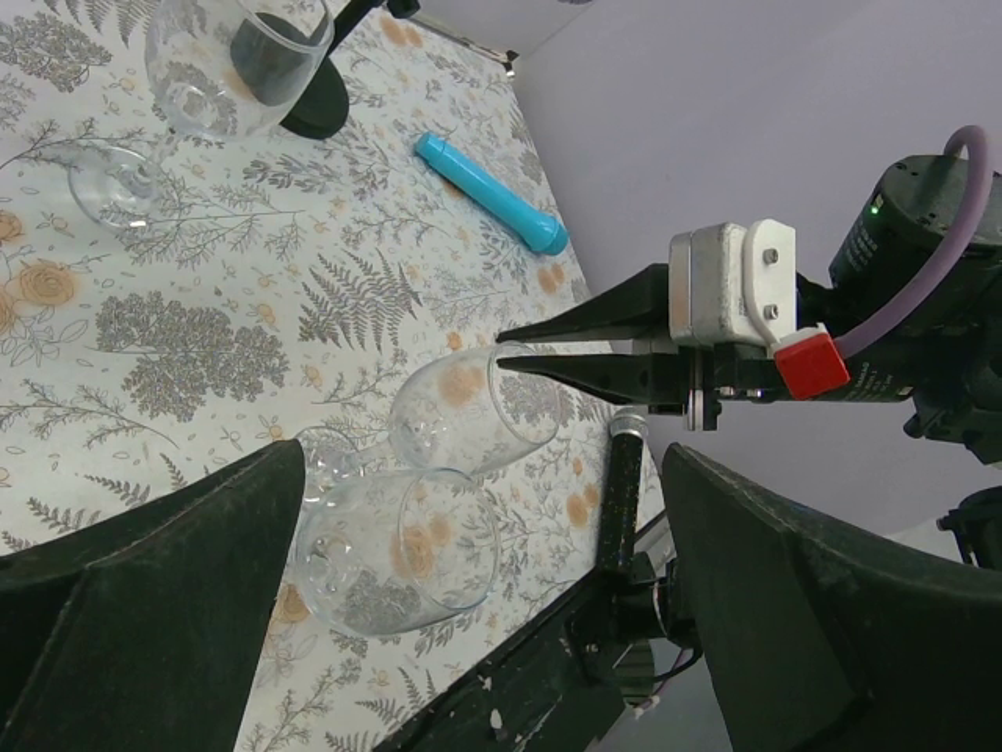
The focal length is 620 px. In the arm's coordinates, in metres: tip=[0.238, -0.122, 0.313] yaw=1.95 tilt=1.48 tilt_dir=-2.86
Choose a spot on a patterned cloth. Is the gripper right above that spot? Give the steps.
Patterned cloth: pixel (329, 265)
Going straight down, the gripper lands at: (73, 614)
Offset right in the image: about 0.099 m
Offset up in the image: about 0.305 m
Image right, in the arm's axes = (cos(yaw), sin(yaw)) = (cos(1.95), sin(1.95)) = (-0.370, 0.929)
Image up, in the arm's axes = (-sin(yaw), cos(yaw)) = (-0.929, -0.370)
Move = offset right * image right + offset up * image up = 0.099 * (-0.370, 0.929) + 0.305 * (-0.929, -0.370) = (-0.320, -0.021) m
Target = tip + move = (0.238, -0.122) + (-0.320, -0.021) = (-0.082, -0.143) m
Distance to move = sqrt((-0.320)^2 + (-0.021)^2) = 0.321 m
Lined up (within 0.02 m)? 0.321 >= 0.02, so no
